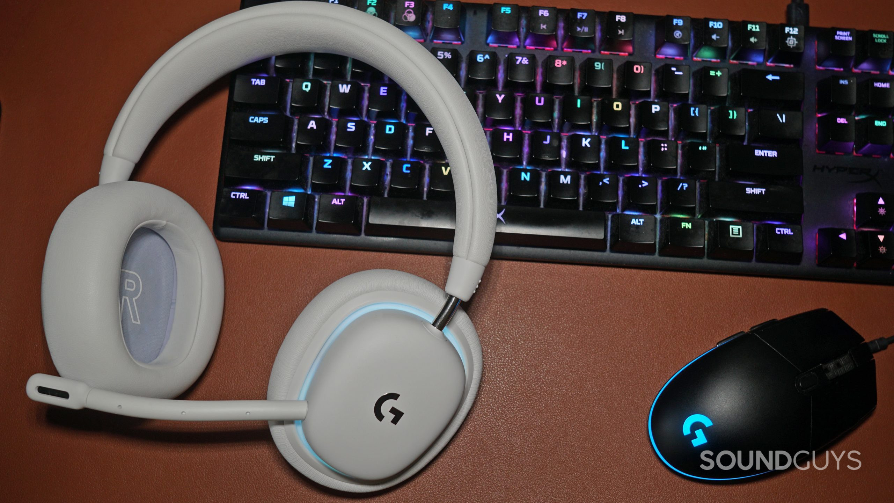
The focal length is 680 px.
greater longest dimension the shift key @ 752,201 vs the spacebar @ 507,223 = spacebar
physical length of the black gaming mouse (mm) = 124
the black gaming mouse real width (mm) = 69
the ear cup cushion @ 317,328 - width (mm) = 85
